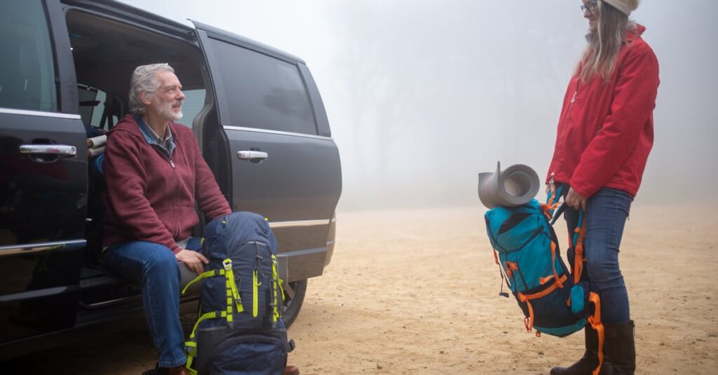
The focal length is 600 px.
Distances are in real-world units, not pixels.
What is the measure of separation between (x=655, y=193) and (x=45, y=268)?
32.0m

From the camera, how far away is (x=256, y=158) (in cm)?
373

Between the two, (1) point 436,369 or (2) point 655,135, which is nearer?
(1) point 436,369

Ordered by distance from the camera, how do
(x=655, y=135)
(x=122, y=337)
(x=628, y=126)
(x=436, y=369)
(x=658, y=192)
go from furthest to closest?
(x=655, y=135), (x=658, y=192), (x=122, y=337), (x=436, y=369), (x=628, y=126)

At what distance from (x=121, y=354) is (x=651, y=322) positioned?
148 inches

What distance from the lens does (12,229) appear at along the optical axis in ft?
8.02

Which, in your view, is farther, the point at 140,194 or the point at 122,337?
the point at 122,337

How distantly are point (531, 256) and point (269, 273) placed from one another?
1282mm

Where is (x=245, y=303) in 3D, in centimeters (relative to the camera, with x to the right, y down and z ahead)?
(-52, 53, 273)

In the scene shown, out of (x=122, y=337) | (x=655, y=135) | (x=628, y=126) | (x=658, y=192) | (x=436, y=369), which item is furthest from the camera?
(x=655, y=135)

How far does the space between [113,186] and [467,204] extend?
25.7m

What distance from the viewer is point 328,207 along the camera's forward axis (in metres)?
4.35

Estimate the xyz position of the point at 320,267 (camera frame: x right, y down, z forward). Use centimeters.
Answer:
(-28, 58, 430)

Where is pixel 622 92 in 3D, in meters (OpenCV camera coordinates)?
(1.26, -0.45, 2.85)

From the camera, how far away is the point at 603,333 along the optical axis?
9.48ft

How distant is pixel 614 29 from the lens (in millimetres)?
2945

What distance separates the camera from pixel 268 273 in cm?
284

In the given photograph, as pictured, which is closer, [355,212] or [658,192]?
[355,212]

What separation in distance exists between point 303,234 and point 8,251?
1989 millimetres

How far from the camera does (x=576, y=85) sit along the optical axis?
3170mm

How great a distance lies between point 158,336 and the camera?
272 centimetres

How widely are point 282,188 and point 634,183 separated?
209cm

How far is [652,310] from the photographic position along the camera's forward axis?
4934 millimetres
